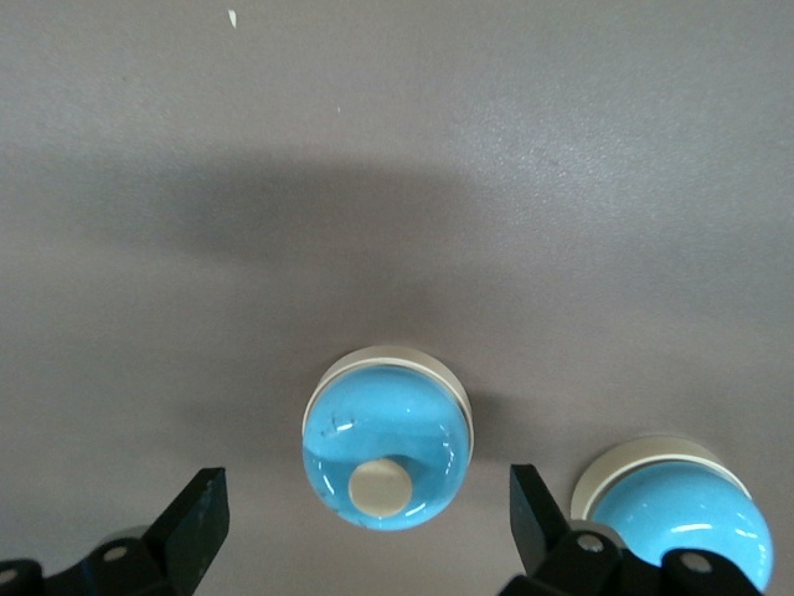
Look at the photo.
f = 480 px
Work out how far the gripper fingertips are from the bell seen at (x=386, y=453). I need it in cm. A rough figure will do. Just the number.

2

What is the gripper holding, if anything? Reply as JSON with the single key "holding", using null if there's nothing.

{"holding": null}

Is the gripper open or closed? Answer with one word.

Open

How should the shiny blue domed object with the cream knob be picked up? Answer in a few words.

Gently, by the sides of its base.

